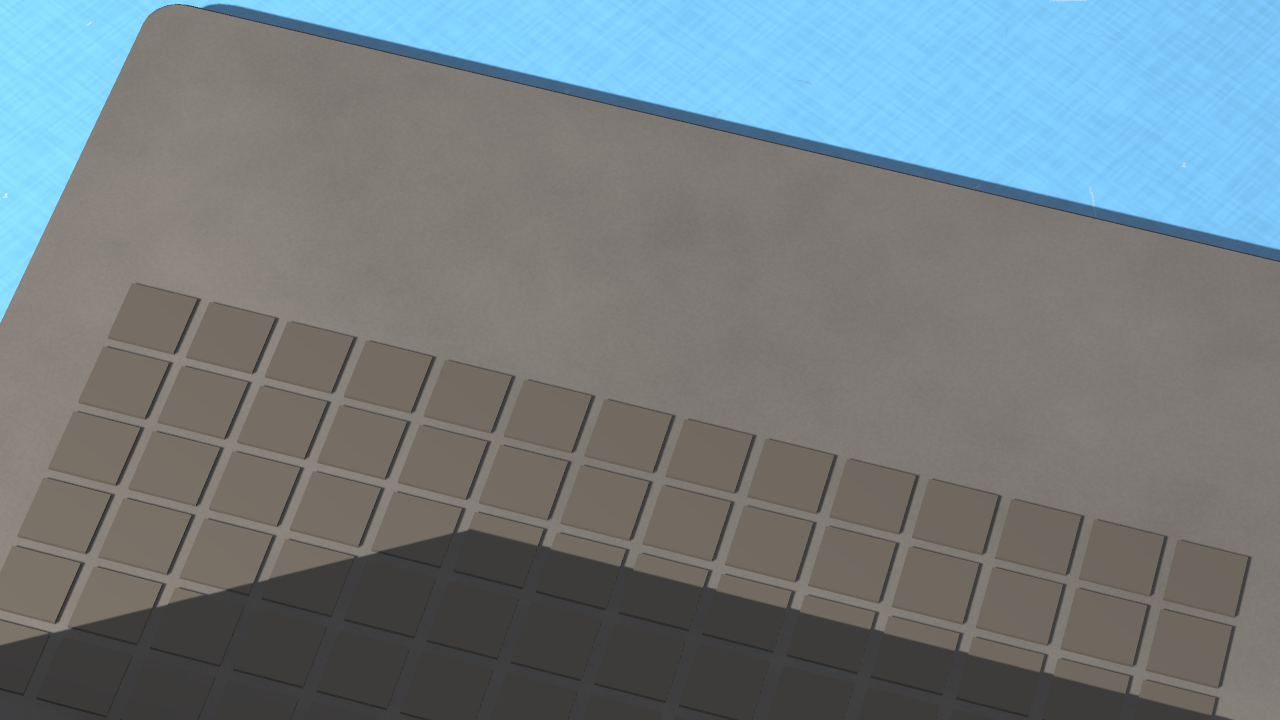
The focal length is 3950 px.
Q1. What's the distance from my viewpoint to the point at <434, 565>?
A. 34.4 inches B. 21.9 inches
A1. A.

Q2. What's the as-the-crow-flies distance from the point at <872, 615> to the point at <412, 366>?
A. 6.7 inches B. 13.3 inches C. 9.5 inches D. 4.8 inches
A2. D.

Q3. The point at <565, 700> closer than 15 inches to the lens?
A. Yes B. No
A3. B.

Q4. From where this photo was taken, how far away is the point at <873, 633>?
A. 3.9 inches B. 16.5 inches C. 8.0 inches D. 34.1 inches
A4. D.

